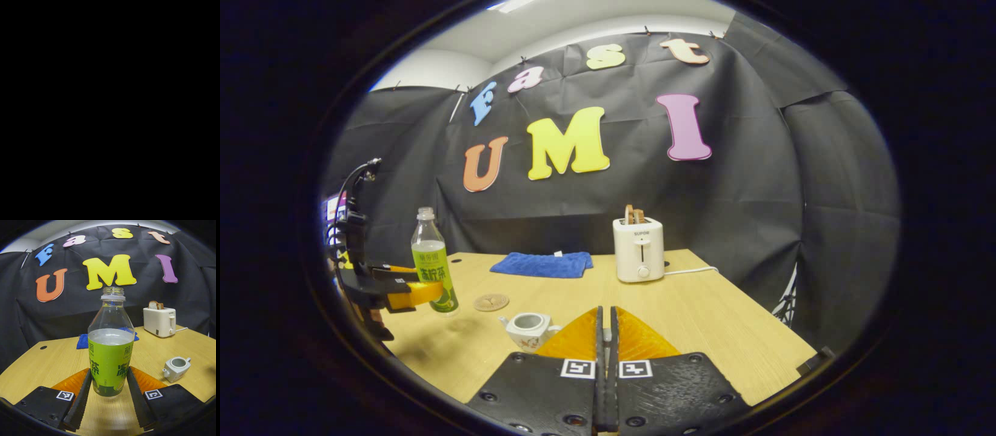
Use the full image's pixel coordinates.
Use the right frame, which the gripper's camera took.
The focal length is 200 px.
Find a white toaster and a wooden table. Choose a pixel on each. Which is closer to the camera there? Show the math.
White toaster: at (638, 257), depth ≈ 48.8 cm
Wooden table: at (705, 314), depth ≈ 30.8 cm
Depths: 30.8 < 48.8
Answer: wooden table
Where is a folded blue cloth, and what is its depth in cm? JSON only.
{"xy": [545, 264], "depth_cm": 65.2}
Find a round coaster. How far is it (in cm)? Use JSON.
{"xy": [490, 302], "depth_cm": 40.0}
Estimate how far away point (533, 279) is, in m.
0.56
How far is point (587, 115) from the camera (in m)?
0.67
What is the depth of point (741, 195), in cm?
58.4
